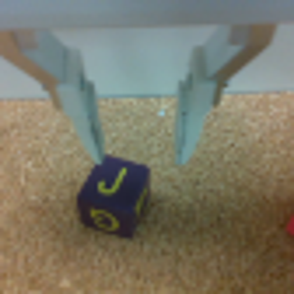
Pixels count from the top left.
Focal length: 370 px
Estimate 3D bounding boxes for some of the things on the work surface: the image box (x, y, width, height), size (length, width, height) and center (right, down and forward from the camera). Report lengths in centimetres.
1. purple letter cube: [77, 154, 73, 84]; [3.7, 3.5, 3.5]; [-1.9, 3.3, 23.4] cm

